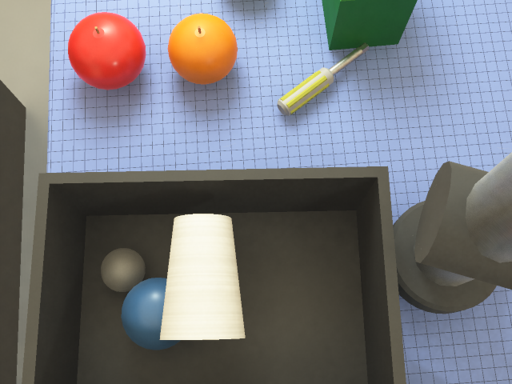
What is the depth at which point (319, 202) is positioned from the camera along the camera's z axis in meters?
0.597

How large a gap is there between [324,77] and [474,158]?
18.3cm

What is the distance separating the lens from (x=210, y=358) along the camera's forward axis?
23.23 inches

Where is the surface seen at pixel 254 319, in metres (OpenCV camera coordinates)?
(-0.002, 0.127, 0.600)

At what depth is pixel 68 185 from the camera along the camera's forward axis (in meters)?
0.522

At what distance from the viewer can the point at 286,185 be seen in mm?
535

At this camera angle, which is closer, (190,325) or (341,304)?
(190,325)

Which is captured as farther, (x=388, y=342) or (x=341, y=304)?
(x=341, y=304)

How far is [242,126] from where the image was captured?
2.163 feet

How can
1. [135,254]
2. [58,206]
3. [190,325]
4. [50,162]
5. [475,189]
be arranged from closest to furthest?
[475,189] → [190,325] → [58,206] → [135,254] → [50,162]

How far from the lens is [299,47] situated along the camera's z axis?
68.5 centimetres

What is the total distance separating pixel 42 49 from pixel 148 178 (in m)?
1.218

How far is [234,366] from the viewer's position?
588 mm

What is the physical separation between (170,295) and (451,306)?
10.45 inches

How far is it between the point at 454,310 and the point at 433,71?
0.880 ft

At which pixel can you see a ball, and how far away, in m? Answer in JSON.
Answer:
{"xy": [122, 270], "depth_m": 0.572}

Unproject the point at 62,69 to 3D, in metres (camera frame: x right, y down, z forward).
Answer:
(-0.217, -0.138, 0.678)

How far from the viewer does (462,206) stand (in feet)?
1.449
